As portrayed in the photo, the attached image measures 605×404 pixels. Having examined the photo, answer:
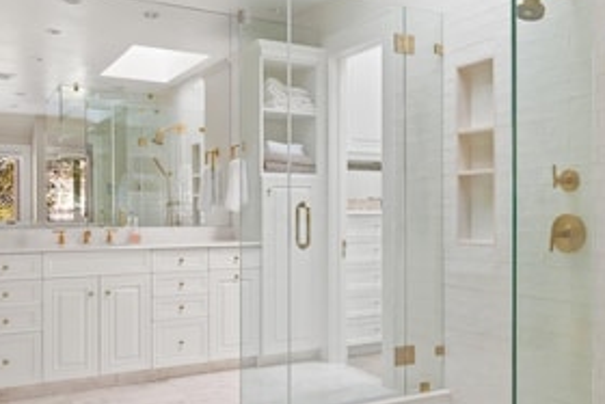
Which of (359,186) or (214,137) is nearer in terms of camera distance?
(359,186)

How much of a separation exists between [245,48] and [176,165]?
4.48 feet

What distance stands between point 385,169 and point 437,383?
3.79 feet

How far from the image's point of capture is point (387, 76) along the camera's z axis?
348cm

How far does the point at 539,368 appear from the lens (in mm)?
1587

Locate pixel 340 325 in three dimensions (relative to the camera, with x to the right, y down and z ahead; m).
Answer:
(0.21, 0.65, 3.45)

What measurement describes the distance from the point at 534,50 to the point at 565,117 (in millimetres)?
182

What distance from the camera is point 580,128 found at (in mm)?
1576

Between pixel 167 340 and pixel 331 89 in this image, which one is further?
pixel 167 340

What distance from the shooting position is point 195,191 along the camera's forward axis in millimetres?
4897

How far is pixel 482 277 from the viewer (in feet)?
10.7

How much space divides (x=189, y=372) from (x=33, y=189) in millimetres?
1594

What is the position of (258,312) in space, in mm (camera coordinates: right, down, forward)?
(-215, 560, 3363)

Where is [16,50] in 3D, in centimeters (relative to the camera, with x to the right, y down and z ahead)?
(-188, -100, 460)

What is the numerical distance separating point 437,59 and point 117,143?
236 centimetres

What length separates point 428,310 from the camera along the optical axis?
347cm

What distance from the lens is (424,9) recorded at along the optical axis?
354 cm

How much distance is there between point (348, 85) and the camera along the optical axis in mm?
3500

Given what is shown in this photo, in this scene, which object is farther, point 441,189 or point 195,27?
point 195,27

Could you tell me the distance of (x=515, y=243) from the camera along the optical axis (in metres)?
1.60

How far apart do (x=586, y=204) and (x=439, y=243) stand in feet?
6.26
